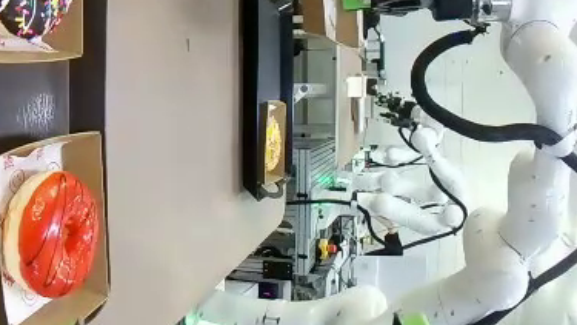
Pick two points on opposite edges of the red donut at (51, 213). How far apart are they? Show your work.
Real size ~ 8.8 cm
Opposite edges: (36, 293), (64, 173)
Size in pixels = sqrt((64 - 36)**2 + (293 - 173)**2) = 123 px
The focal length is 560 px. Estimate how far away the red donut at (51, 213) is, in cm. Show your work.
Depth = focal length * real size / size in pixels = 560 * 8.8 / 123 = 40.1 cm
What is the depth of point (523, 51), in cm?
67.2
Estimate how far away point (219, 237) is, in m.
0.820
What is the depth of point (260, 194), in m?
0.949
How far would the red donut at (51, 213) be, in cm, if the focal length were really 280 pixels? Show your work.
Depth = focal length * real size / size in pixels = 280 * 8.8 / 123 = 20.0 cm
